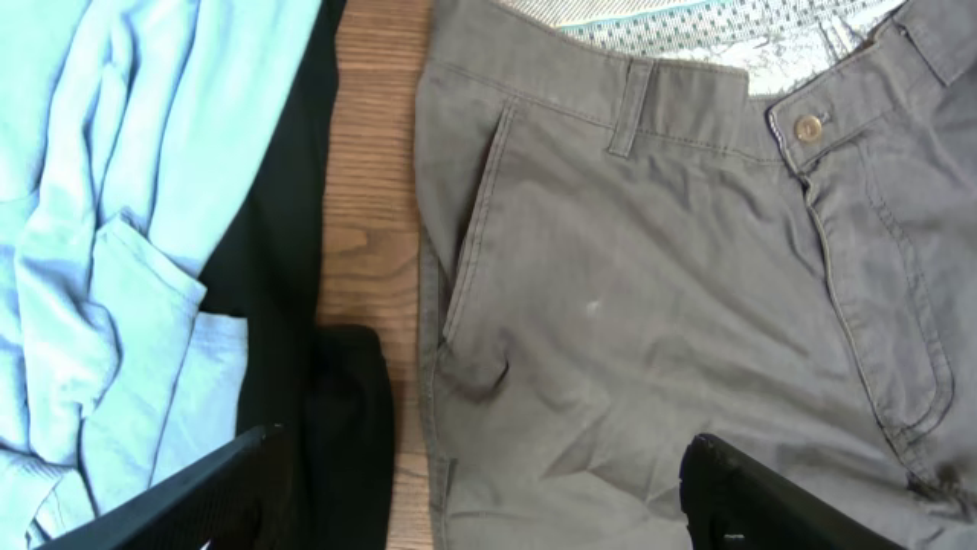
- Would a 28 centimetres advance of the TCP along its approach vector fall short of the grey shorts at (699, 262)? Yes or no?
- No.
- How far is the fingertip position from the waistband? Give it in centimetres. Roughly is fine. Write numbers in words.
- Twenty-five centimetres.
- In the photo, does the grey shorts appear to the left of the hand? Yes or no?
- No.
